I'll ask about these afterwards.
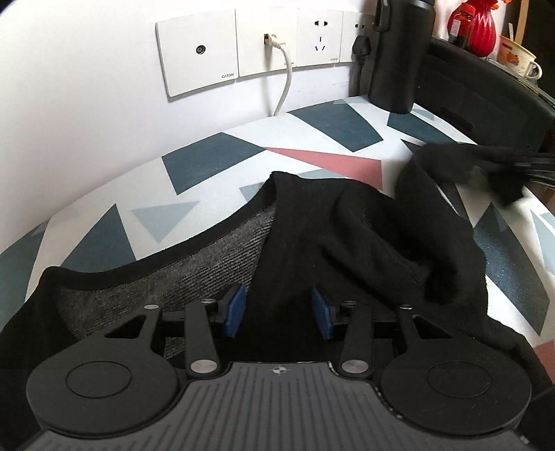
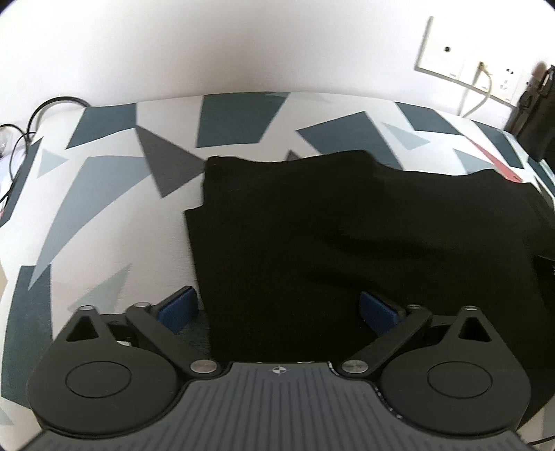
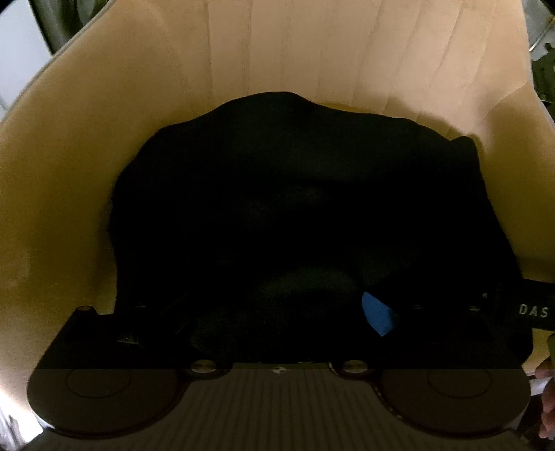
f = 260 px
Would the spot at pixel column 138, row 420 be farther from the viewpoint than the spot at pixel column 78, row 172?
No
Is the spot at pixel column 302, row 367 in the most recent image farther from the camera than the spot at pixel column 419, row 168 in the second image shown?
No
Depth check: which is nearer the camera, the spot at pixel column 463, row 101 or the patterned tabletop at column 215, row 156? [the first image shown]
The patterned tabletop at column 215, row 156
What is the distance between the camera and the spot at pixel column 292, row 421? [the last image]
4.3 cm
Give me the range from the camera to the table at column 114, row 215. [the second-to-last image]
17.5 cm
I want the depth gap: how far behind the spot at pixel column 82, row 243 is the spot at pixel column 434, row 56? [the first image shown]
12.8 cm
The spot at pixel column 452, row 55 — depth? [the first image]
28.8 cm
